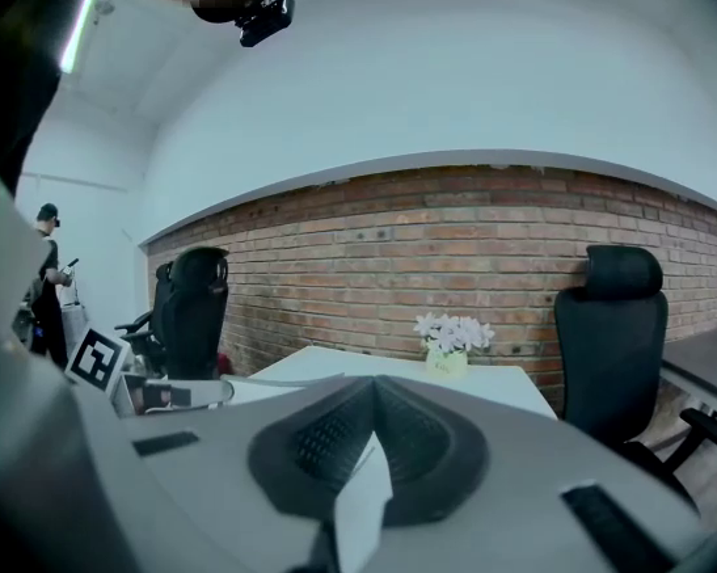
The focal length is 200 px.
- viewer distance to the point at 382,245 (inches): 28.8
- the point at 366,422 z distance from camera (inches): 3.9
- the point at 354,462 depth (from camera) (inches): 3.4
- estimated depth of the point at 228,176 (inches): 33.5
